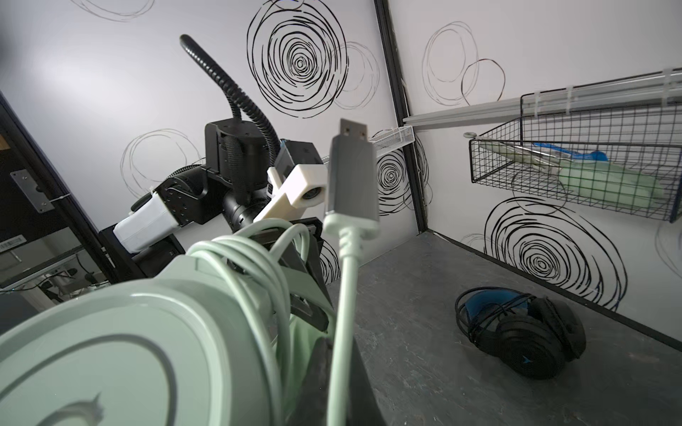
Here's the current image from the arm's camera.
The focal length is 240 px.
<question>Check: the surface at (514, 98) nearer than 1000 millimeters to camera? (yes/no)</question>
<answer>yes</answer>
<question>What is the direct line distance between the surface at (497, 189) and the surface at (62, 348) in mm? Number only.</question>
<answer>830</answer>
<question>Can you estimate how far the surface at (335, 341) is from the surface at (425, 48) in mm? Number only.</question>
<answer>854</answer>
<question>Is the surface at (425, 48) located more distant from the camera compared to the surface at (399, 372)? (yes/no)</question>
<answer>yes</answer>
